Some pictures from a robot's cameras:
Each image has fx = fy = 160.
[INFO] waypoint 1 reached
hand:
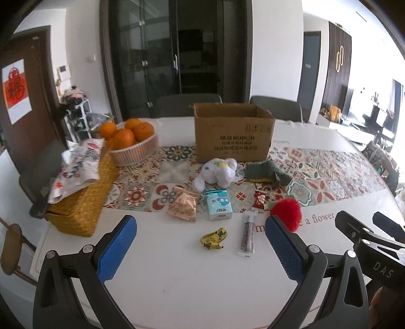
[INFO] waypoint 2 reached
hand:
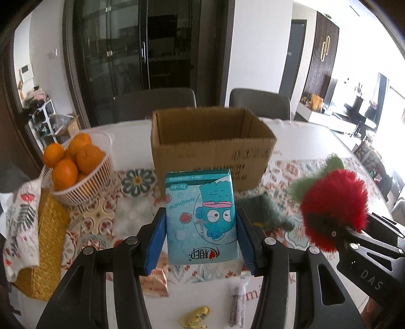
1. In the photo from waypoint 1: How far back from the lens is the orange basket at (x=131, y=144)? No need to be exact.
0.45 metres
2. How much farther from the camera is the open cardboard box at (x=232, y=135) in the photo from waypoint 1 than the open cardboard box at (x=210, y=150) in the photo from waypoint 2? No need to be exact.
0.17 metres
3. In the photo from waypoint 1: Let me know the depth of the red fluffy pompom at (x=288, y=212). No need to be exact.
0.28 metres
